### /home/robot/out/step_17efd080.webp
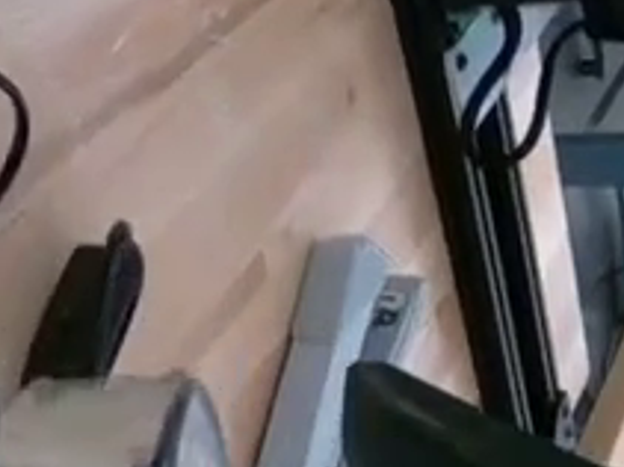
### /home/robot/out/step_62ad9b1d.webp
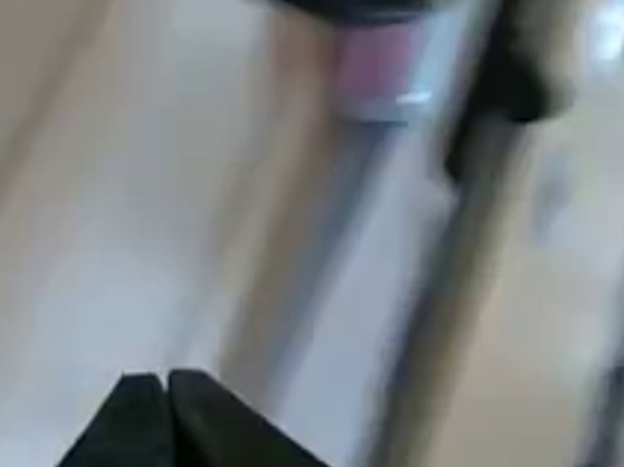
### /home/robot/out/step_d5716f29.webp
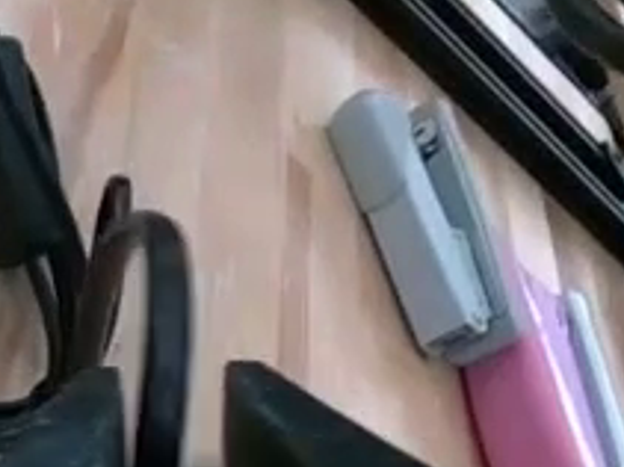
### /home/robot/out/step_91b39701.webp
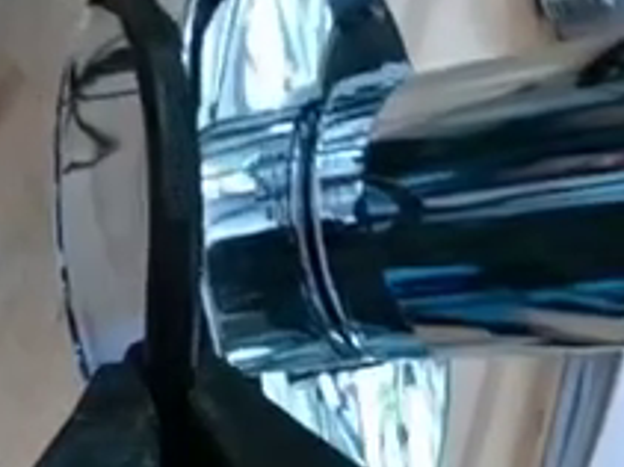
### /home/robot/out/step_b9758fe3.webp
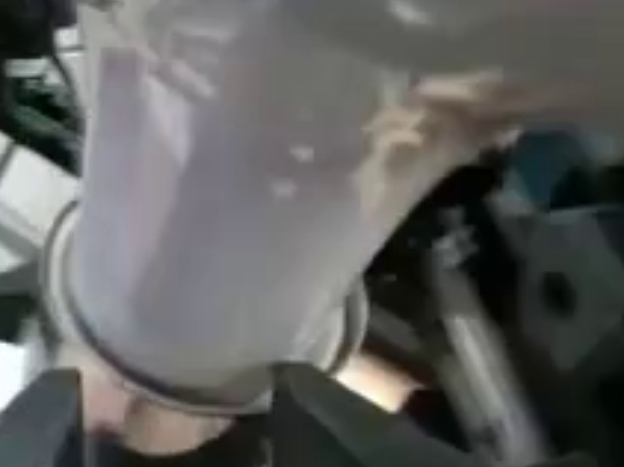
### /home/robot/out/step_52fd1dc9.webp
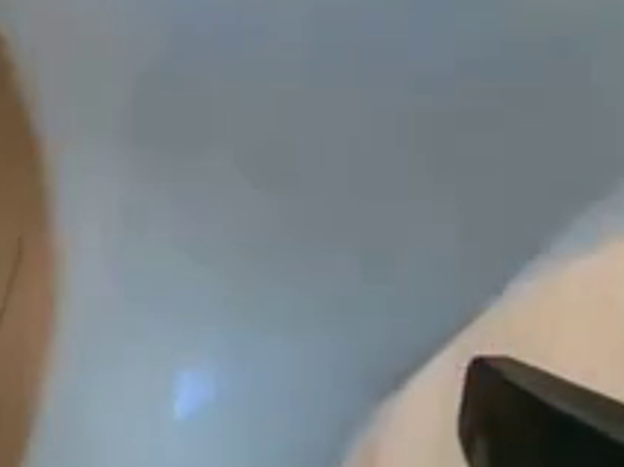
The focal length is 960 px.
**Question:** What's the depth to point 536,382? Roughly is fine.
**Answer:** 106 mm

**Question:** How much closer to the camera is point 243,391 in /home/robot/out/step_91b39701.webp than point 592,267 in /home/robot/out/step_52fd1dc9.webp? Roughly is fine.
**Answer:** 72 mm

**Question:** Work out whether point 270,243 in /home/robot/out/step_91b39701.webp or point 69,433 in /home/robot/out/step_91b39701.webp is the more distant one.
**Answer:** Point 270,243 in /home/robot/out/step_91b39701.webp

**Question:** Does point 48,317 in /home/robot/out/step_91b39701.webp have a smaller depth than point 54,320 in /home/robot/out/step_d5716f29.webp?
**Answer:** Yes

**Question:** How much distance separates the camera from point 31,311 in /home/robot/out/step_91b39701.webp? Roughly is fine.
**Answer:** 196 mm

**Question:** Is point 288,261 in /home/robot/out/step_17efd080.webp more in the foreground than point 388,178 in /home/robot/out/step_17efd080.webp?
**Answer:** Yes

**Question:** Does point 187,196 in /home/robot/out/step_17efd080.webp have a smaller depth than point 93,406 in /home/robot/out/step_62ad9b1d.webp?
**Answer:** No

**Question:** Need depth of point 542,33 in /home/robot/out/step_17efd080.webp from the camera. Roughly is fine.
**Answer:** 559 mm

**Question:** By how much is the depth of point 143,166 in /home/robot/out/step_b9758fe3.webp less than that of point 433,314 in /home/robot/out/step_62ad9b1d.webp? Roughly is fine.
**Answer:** 444 mm

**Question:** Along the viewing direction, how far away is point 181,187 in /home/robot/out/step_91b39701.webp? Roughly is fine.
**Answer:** 106 mm

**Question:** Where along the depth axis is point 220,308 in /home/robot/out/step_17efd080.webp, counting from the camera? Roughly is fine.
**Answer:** 385 mm

